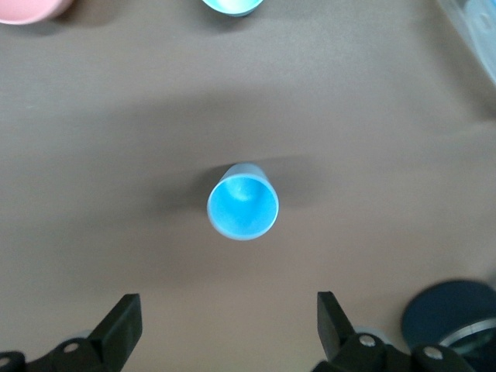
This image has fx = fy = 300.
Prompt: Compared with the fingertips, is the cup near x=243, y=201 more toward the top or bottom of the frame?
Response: top

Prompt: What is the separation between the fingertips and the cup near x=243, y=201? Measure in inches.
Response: 9.8 inches

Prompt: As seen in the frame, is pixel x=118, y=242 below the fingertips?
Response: no

